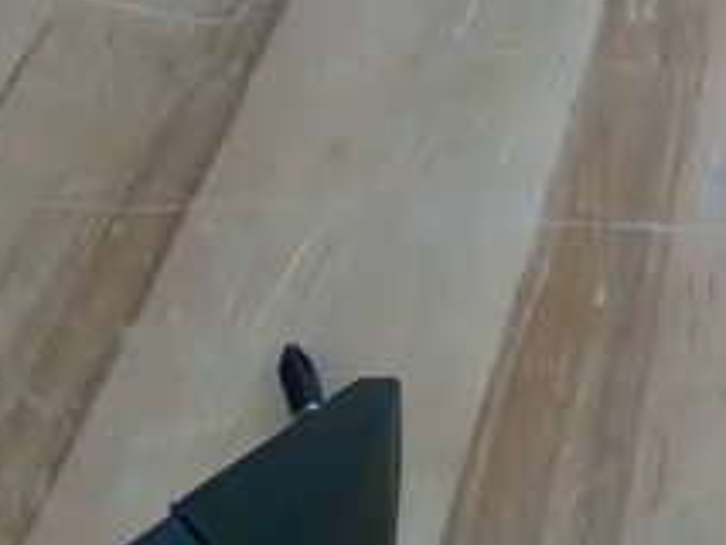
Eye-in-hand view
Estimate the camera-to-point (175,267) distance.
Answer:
213mm
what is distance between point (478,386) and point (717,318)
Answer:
41mm
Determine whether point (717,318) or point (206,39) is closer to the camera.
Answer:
point (717,318)
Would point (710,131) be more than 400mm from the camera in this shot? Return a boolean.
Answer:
false
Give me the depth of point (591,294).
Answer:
186mm
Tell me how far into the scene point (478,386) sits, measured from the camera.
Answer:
183mm
